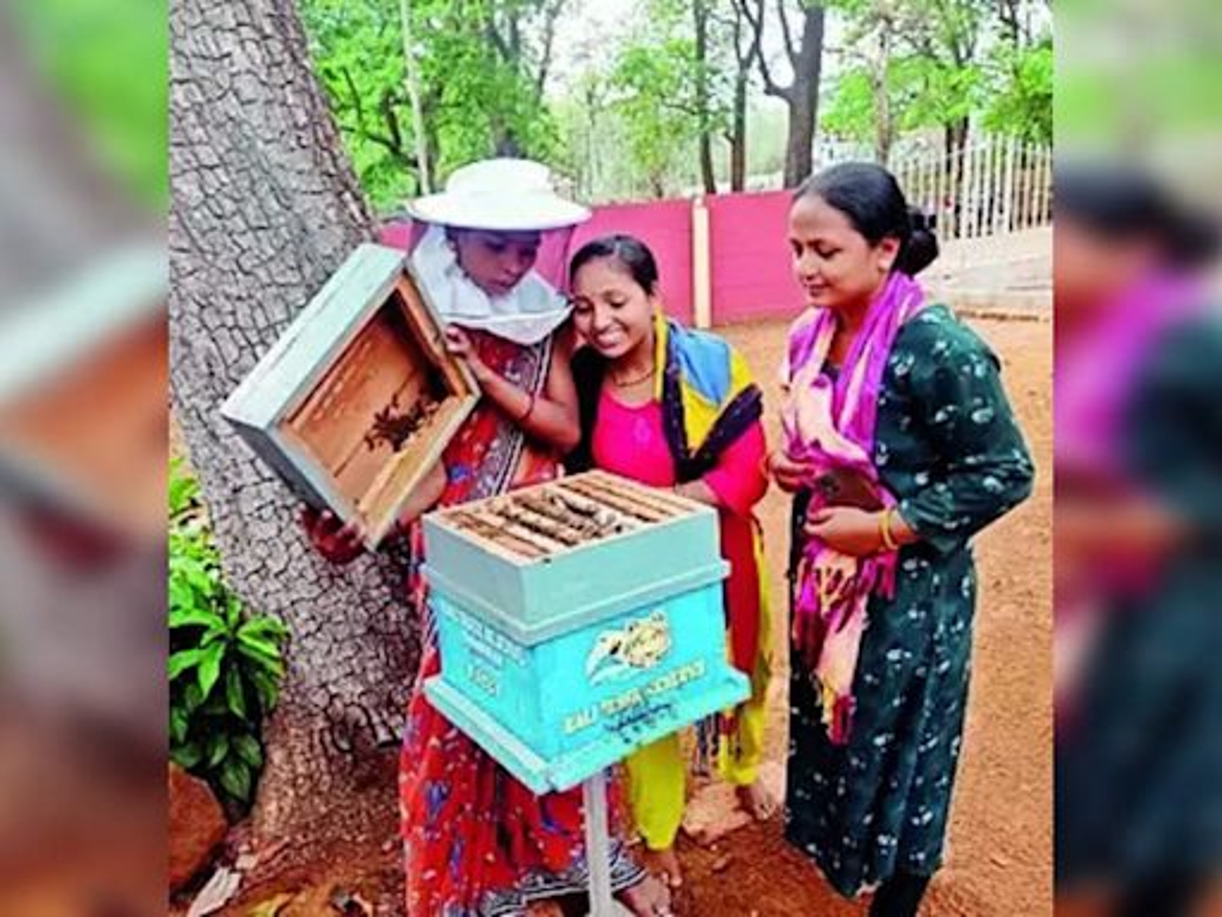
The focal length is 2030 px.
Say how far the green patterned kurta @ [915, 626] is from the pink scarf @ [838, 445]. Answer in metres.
about 0.373 m
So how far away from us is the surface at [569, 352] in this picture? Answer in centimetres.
about 385.4 cm
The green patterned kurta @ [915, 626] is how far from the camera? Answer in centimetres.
about 380.2 cm
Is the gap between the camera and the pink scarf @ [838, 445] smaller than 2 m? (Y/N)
N
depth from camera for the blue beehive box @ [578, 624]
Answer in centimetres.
about 347.0 cm
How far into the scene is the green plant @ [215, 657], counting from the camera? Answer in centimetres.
about 385.3 cm
